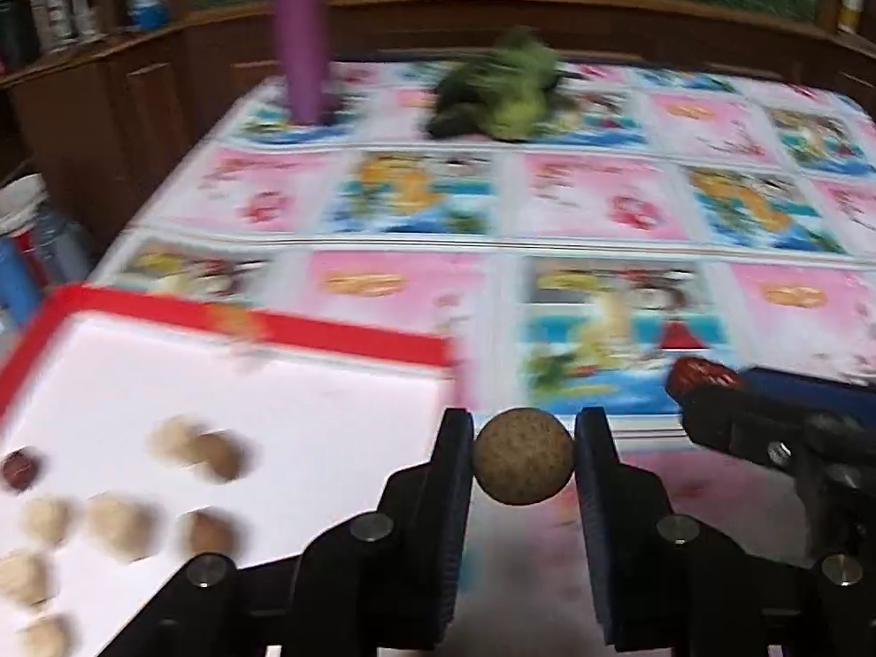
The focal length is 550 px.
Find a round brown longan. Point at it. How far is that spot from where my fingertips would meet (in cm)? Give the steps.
Where the fingertips would meet: pixel (518, 431), depth ≈ 13.1 cm
Round brown longan: pixel (523, 455), depth ≈ 10.2 cm
Forward = object depth − fingertip depth = 10.2 − 13.1 = -2.9 cm
Right of the fingertips ≈ 0.1 cm
Down from the fingertips ≈ -0.3 cm
Straight-line distance = √(forward² + right² + down²) = √((-2.9)² + 0.1² + (-0.3)²) = 2.9 cm
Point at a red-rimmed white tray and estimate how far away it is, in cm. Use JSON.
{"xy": [242, 330], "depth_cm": 25.9}
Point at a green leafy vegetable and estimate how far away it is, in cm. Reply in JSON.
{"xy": [509, 96], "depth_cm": 44.7}
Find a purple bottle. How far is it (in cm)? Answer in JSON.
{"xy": [295, 16], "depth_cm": 43.5}
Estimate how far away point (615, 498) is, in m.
0.085
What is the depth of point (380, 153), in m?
0.458
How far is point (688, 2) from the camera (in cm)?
121.2
